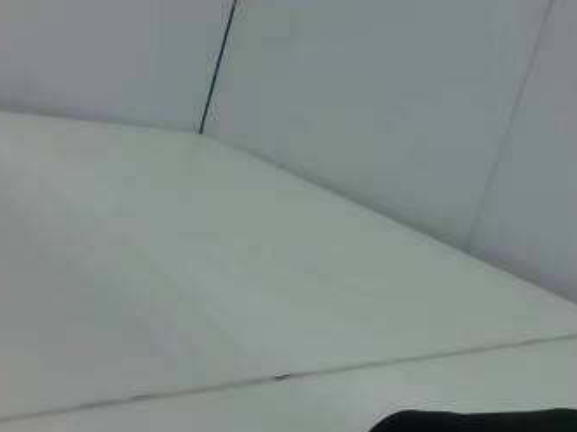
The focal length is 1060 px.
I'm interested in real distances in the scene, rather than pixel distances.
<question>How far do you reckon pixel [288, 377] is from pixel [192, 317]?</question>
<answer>78 millimetres</answer>
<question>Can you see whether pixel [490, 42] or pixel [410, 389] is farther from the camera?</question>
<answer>pixel [490, 42]</answer>
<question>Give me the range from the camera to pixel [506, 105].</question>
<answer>1002 millimetres</answer>
